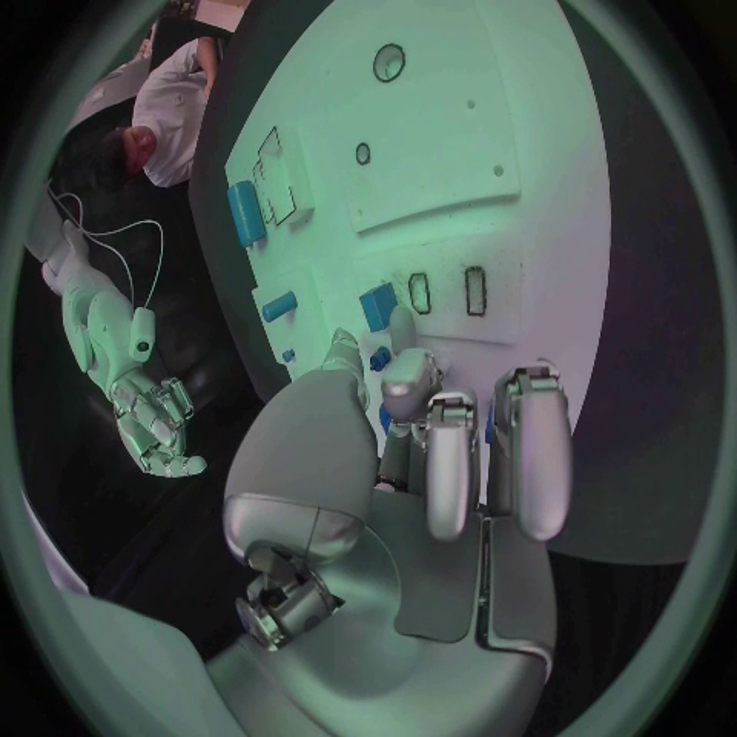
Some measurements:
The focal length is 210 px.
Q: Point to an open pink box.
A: not in this picture
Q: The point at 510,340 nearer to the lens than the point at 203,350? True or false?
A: true
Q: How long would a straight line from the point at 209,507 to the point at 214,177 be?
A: roughly 95.9cm
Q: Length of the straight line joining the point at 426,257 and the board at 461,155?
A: roughly 5.4cm
